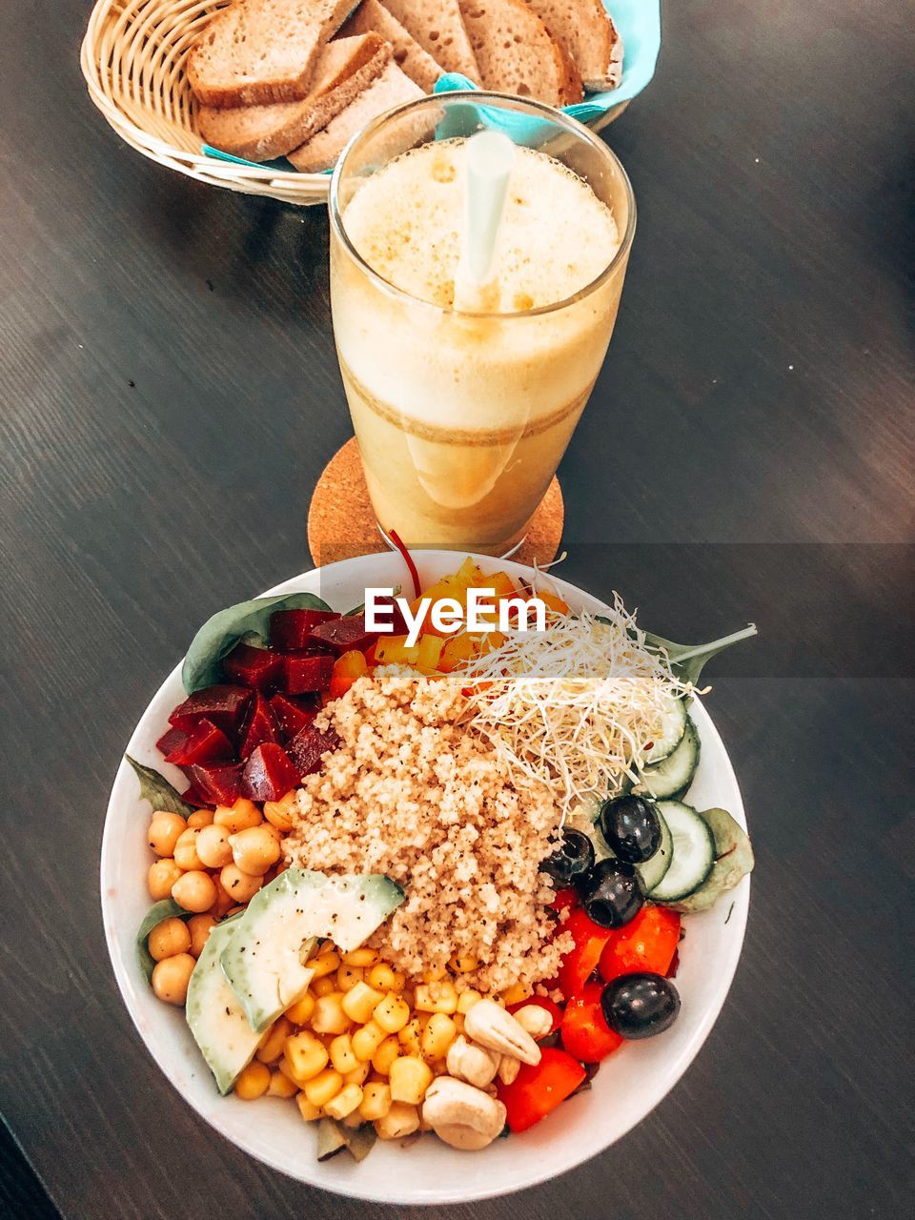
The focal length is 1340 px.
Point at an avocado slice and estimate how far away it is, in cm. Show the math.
Position in the image: (295, 932)
Opposite edges: (232, 988), (381, 874)
Apparent span = √((381 − 232)² + (988 − 874)²) = 188 px
True span ≈ 5.6 cm
Distance from the camera = focal length × true span ÷ apparent span = 1340 × 5.6 ÷ 188 = 39.9 cm
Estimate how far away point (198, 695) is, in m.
0.44
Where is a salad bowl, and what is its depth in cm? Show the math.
Position in the image: (422, 1157)
Opposite edges: (105, 840), (671, 1084)
Apparent span = √((671 − 105)² + (1084 − 840)²) = 616 px
True span ≈ 18.5 cm
Distance from the camera = focal length × true span ÷ apparent span = 1340 × 18.5 ÷ 616 = 40.2 cm
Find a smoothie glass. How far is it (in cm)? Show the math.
Position in the image: (465, 366)
Opposite edges: (450, 545), (491, 95)
Apparent span = √((491 − 450)² + (545 − 95)²) = 452 px
True span ≈ 14.4 cm
Distance from the camera = focal length × true span ÷ apparent span = 1340 × 14.4 ÷ 452 = 42.7 cm
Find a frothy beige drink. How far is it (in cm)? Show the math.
Position in the image: (458, 366)
Opposite edges: (448, 545), (466, 143)
Apparent span = √((466 − 448)² + (545 − 143)²) = 402 px
True span ≈ 12.8 cm
Distance from the camera = focal length × true span ÷ apparent span = 1340 × 12.8 ÷ 402 = 42.7 cm
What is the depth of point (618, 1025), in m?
0.41
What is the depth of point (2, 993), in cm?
45.5
